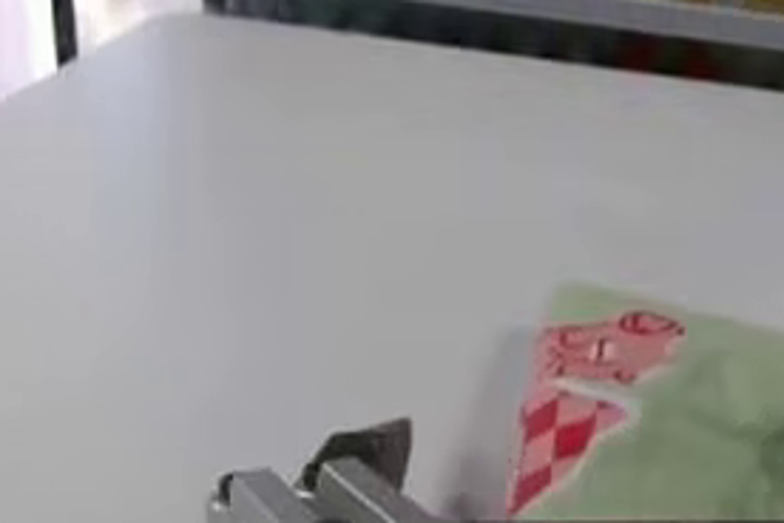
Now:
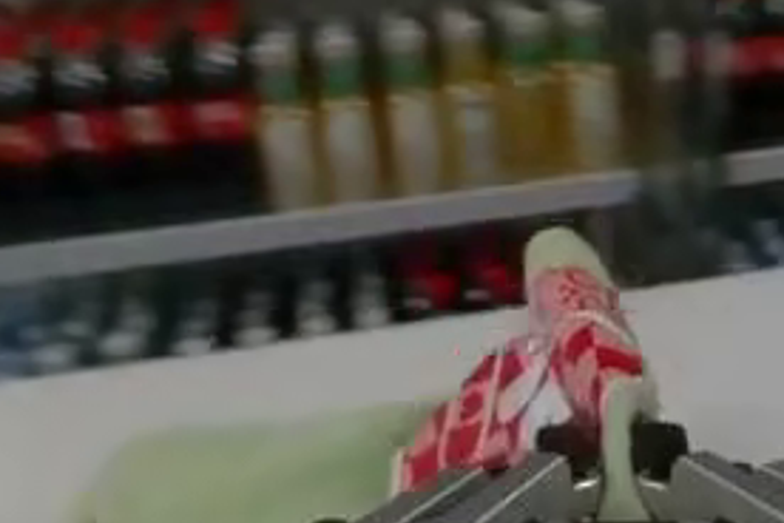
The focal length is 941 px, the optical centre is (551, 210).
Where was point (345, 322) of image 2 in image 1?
hidden
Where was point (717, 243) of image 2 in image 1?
out of view
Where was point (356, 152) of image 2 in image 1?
out of view
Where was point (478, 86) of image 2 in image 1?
out of view
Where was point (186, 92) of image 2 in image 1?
out of view
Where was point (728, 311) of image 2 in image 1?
out of view
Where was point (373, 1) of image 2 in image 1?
out of view
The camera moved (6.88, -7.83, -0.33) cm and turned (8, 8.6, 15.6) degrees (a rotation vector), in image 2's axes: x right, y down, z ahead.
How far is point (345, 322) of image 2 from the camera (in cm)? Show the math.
Match in image 1: hidden, so can't triangulate
Depth: about 116.3 cm
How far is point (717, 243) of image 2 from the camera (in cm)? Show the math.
Match in image 1: out of view, so can't triangulate
Depth: about 108.8 cm
